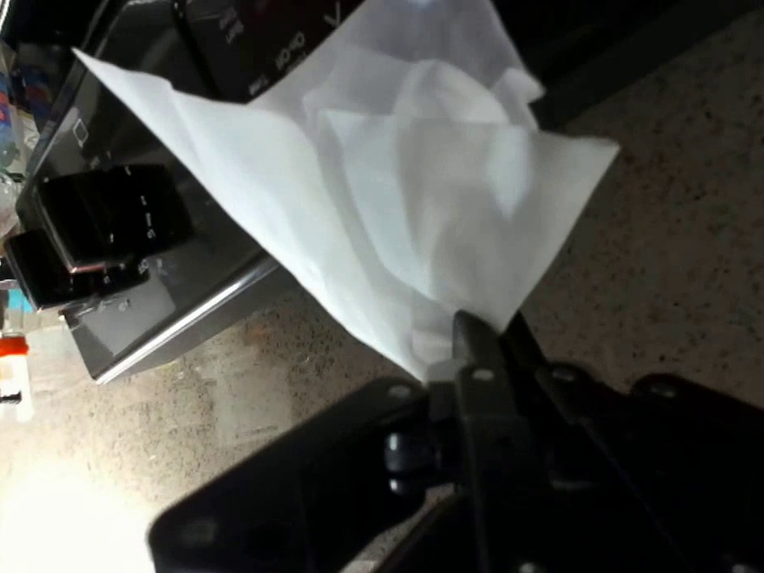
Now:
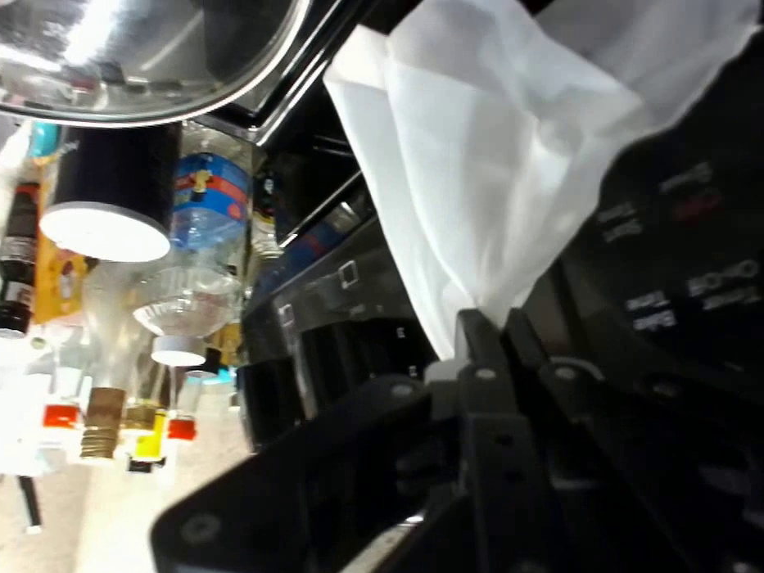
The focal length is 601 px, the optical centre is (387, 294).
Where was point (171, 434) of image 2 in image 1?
[1, 352]
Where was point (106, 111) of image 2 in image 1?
out of view
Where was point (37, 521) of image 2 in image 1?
out of view
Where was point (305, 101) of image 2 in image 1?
out of view
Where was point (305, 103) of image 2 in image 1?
out of view
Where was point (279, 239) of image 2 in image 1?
[42, 129]
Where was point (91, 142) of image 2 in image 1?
out of view
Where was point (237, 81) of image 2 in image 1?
out of view
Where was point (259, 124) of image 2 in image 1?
out of view
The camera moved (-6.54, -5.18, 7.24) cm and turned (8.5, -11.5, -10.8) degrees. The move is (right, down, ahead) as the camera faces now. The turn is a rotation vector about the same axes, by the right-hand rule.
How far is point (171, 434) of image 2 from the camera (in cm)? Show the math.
Same point in image 1: (1, 352)
Lens distortion: small
Corrected for the turn = (1, 352) rotated by (-8.5, 11.5, 10.8) degrees = (137, 376)
Shift in y = 376 − 434 = -58 px
Pixels from centre = 376 − 294 = 82 px
Depth = (focal length × move down − pixels from centre × move ahead) ÷ shift = (601 × (-5.18) − 82 × 7.24) ÷ (-58) = (-3113.18 − 593.68) ÷ (-58) = -3706.86 ÷ (-58) = 63.9 cm
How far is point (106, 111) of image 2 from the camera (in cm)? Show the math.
Same point in image 1: out of view, so can't triangulate
Depth by eye ≈ 34.3 cm
